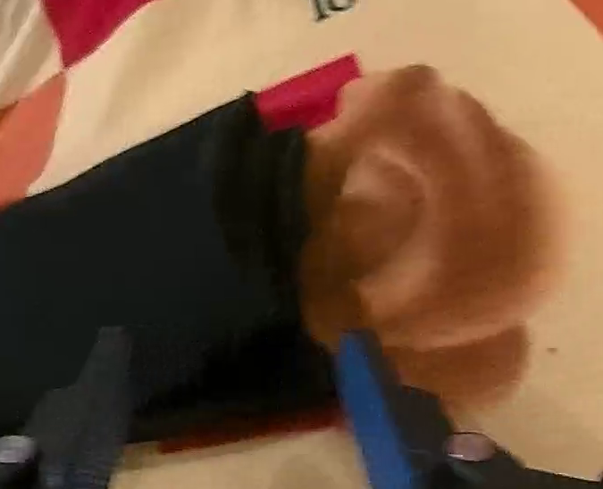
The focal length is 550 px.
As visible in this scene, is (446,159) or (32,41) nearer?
(446,159)

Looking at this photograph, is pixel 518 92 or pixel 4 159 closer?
pixel 518 92

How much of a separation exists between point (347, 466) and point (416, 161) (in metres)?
0.101

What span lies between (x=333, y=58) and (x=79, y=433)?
0.644ft

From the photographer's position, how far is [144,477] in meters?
0.154

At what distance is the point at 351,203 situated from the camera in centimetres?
18.5

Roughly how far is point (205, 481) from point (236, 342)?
0.043 meters

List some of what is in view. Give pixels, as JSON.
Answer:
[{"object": "pants", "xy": [46, 310]}]

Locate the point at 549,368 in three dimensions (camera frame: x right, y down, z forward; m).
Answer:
(0.064, 0.032, 0.129)

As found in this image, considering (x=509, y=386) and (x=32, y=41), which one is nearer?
(x=509, y=386)

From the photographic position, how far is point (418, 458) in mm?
80

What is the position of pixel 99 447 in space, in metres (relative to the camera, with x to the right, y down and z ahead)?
(-0.032, 0.034, 0.082)

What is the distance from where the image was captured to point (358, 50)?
0.754 feet

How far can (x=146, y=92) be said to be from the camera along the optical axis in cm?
27.0

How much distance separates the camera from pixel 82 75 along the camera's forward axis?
0.303 metres

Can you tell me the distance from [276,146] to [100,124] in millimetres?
126

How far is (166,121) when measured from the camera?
0.826 ft

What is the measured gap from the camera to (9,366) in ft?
0.557
